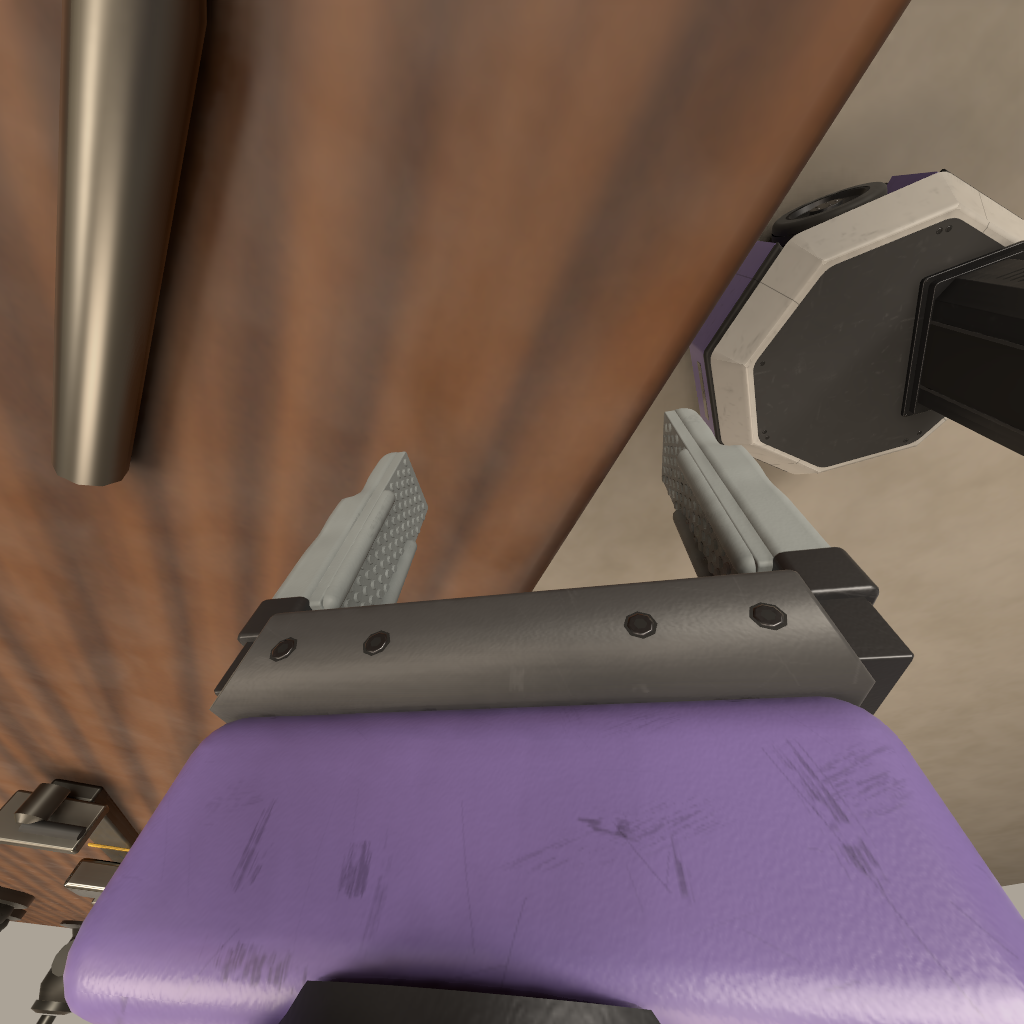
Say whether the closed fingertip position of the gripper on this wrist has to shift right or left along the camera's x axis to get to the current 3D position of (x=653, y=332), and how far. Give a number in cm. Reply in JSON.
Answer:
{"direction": "right", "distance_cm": 4.2}

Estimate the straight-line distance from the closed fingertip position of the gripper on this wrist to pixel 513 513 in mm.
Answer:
47

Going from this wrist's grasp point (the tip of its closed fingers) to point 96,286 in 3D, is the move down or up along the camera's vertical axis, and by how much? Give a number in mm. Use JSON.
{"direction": "up", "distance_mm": 51}

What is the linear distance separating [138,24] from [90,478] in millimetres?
159

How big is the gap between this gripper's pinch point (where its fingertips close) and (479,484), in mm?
41

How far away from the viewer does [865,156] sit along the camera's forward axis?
0.720 metres

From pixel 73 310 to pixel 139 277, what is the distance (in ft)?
0.079

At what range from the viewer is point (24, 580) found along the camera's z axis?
249mm

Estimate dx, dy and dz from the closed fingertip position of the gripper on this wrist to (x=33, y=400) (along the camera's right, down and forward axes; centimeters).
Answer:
(-21.8, -3.0, 2.0)

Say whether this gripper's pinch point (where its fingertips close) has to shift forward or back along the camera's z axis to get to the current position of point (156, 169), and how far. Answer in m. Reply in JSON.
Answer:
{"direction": "back", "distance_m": 0.043}

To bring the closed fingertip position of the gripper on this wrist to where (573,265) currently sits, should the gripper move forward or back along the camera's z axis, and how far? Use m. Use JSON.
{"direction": "back", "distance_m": 0.022}

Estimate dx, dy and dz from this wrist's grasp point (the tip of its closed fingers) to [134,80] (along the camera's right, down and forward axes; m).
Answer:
(-0.100, -0.086, -0.057)

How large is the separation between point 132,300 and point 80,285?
0.038ft

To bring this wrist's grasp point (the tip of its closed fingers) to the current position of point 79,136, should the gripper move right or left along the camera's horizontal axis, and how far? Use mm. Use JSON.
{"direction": "left", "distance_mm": 119}

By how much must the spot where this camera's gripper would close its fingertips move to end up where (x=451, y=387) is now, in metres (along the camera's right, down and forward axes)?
(-0.033, -0.031, 0.005)

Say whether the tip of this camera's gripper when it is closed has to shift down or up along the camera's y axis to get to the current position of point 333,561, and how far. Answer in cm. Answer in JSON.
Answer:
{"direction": "down", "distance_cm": 3.2}

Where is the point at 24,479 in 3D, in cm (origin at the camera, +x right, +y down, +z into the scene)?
(-24.7, -1.6, 19.9)

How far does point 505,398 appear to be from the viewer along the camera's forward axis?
0.521 feet

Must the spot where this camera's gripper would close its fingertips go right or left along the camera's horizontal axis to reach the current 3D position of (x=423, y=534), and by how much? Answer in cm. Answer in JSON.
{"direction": "left", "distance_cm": 5.5}

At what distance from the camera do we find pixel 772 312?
0.677m
